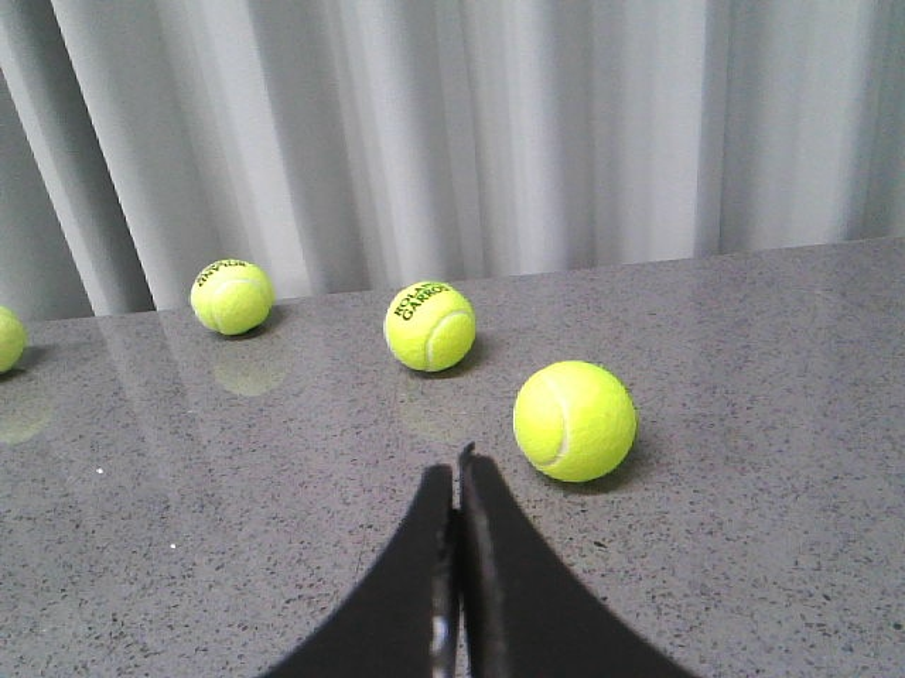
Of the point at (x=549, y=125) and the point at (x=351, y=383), the point at (x=549, y=125) is higher.
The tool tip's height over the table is 7.1 in.
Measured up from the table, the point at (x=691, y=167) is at 3.3 in.
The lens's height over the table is 10.2 in.
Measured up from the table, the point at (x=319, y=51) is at 8.7 in.
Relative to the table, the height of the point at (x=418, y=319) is 2.0 in.
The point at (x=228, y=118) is 6.9 in above the table.
